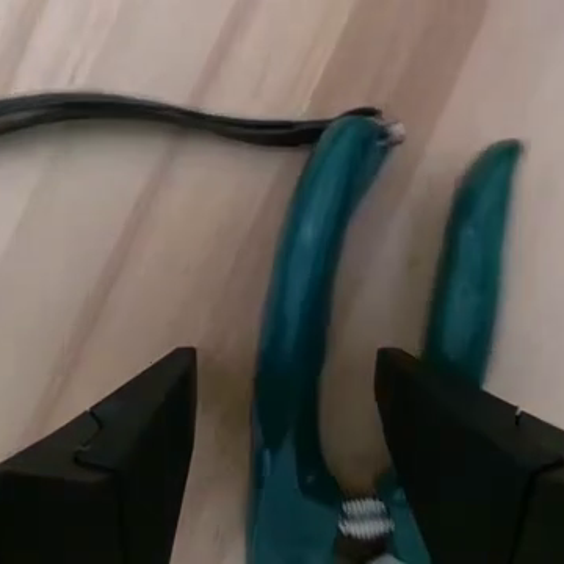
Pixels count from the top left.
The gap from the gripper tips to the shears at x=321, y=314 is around 19 mm.
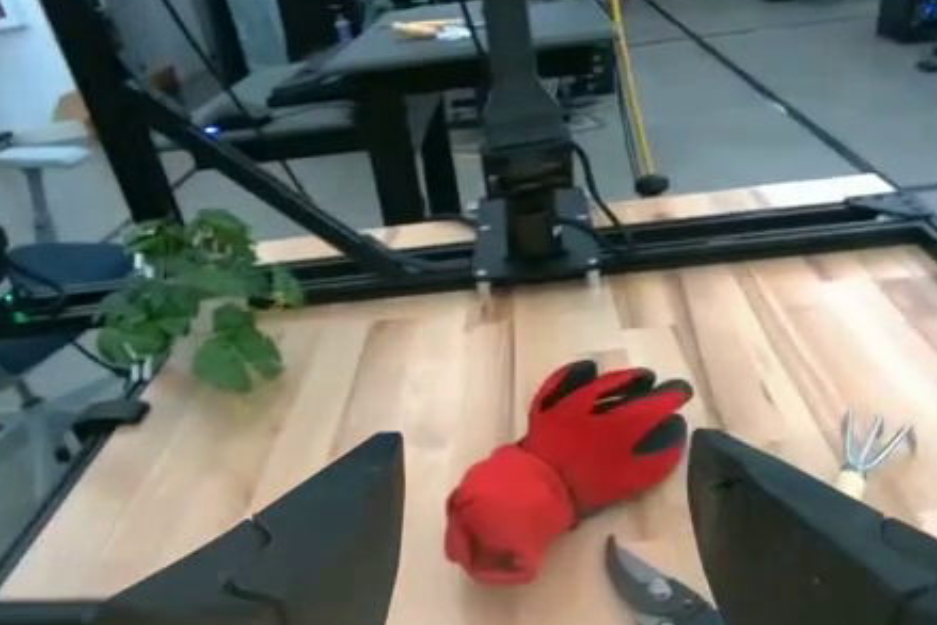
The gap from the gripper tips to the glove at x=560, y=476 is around 300 mm.
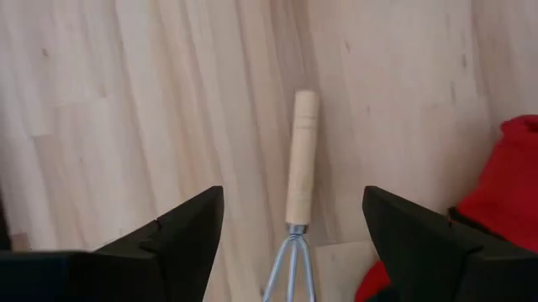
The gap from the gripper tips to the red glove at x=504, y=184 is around 132 mm.
